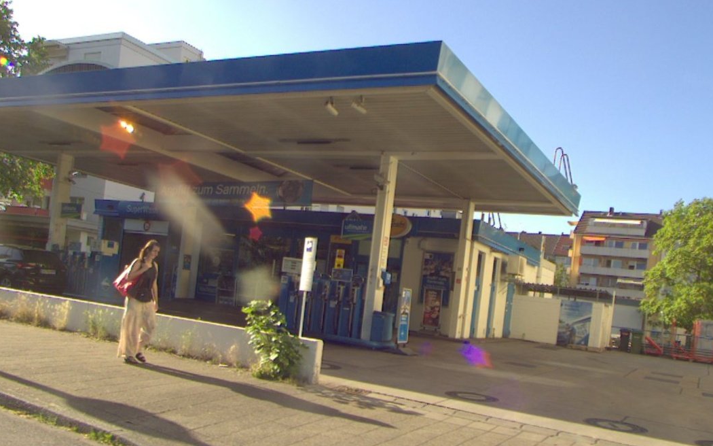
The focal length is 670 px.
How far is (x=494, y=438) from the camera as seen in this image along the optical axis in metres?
7.31

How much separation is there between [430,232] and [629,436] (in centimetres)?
1508

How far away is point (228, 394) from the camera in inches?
310

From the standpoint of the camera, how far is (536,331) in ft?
87.9

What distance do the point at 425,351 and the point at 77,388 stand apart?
10.7 m

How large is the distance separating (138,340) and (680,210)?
44968mm

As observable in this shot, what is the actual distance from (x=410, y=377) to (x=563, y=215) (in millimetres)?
13033

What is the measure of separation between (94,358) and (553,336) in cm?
2078

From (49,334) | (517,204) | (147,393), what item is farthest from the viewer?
(517,204)

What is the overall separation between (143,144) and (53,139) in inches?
116

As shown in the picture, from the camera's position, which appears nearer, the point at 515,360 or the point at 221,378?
the point at 221,378

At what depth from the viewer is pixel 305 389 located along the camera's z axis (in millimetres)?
8777

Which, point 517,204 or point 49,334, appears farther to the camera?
point 517,204

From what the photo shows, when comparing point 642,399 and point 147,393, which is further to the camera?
point 642,399

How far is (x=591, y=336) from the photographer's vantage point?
2578 cm

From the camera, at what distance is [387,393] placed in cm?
937

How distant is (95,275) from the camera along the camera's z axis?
20492 mm

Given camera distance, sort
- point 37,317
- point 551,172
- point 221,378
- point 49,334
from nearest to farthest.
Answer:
point 221,378 < point 49,334 < point 37,317 < point 551,172

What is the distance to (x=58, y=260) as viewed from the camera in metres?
19.3

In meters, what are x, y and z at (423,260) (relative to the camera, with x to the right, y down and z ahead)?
(2.31, 1.25, 23.23)

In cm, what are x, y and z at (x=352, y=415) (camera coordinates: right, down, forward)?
(-5, 216, 763)

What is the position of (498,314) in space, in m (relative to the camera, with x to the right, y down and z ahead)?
(5.38, 3.37, 25.46)

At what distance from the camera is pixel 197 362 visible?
401 inches
